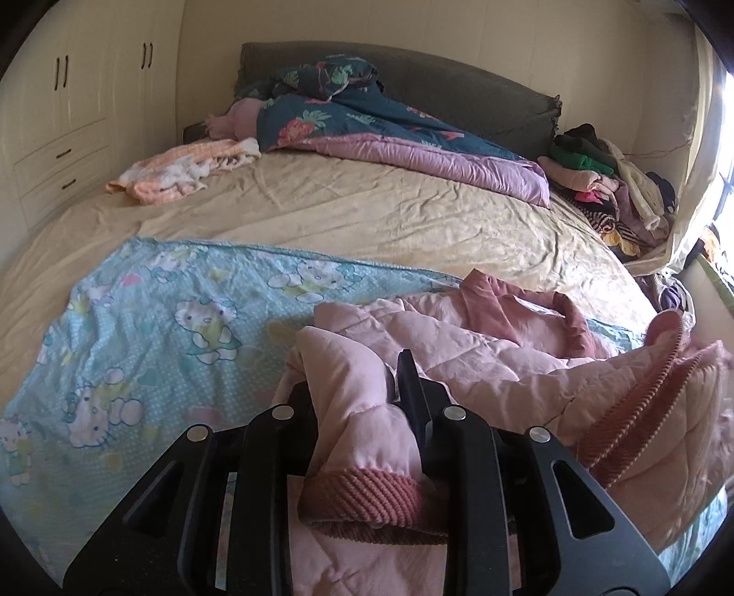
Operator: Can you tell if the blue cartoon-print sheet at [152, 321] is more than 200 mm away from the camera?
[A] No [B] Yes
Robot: B
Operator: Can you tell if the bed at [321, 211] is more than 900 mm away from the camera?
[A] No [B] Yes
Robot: A
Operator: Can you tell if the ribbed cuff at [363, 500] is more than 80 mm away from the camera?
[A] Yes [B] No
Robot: B
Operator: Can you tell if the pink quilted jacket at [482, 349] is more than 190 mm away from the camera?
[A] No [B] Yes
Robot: B
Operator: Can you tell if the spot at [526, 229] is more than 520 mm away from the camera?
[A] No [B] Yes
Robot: B
